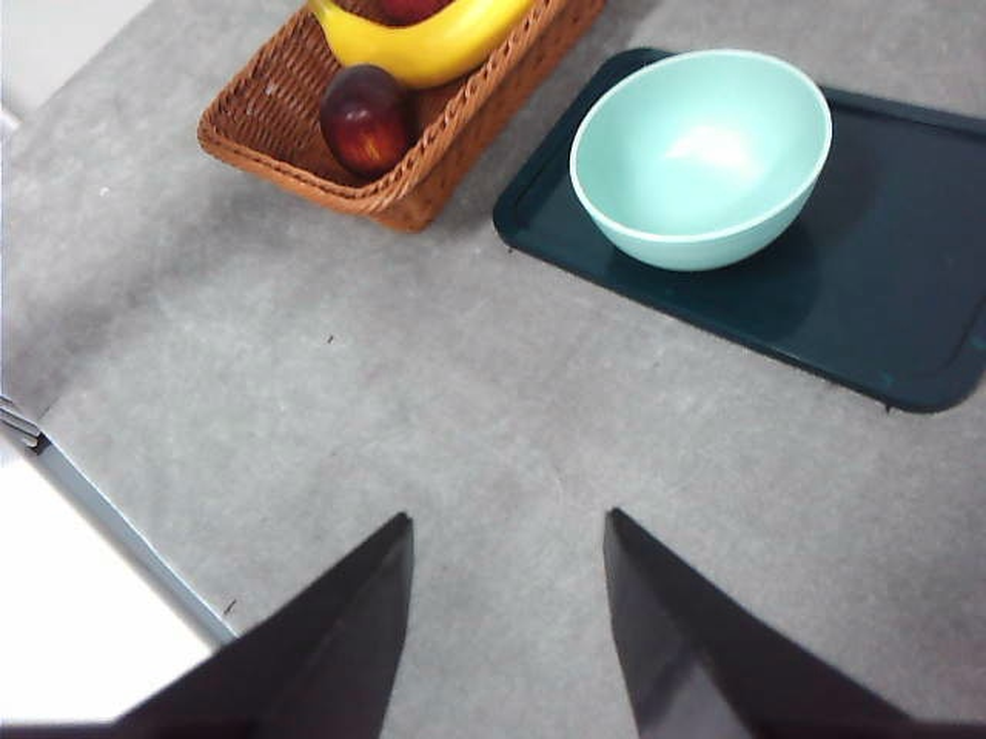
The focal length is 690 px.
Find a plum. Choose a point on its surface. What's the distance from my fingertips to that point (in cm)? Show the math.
Where the fingertips would meet: pixel (510, 534), depth ~ 12.3 cm
Plum: pixel (365, 117), depth ~ 42.1 cm
Ahead = object depth - fingertip depth = 42.1 - 12.3 = 29.8 cm
Right of the fingertips ~ -8.5 cm
Down from the fingertips ~ -18.1 cm
Total distance = sqrt(ahead**2 + right**2 + down**2) = sqrt(29.8**2 + (-8.5)**2 + (-18.1)**2) = 35.9 cm
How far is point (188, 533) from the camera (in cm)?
38.8
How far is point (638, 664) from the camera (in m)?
0.10
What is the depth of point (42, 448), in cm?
45.7
